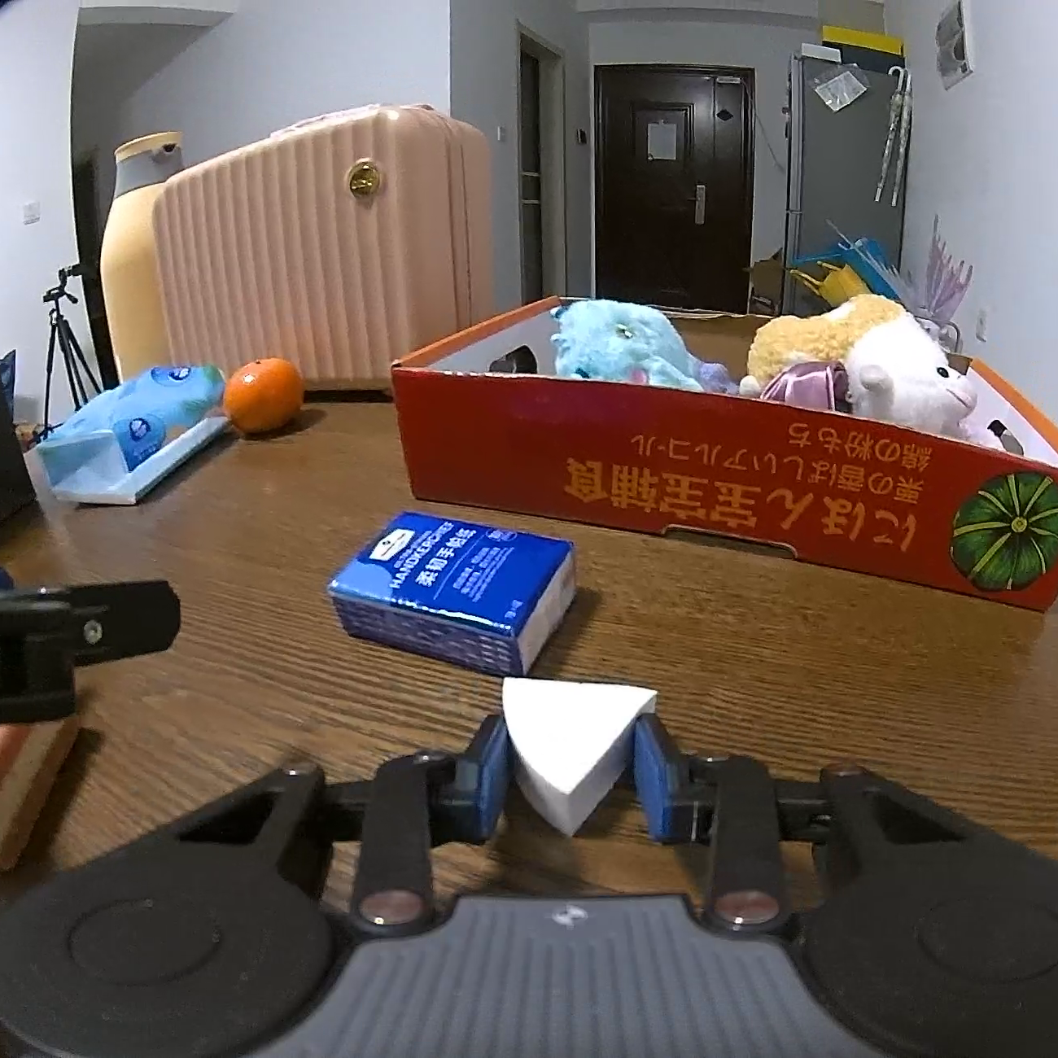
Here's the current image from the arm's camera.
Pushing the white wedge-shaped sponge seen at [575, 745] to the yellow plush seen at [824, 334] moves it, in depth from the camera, farther
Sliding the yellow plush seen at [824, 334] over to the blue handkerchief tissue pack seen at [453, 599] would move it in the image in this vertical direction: down.
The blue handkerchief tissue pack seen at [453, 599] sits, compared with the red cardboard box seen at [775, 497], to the left in the photo.
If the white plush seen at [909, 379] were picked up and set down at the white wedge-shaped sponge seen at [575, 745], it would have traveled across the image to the left.
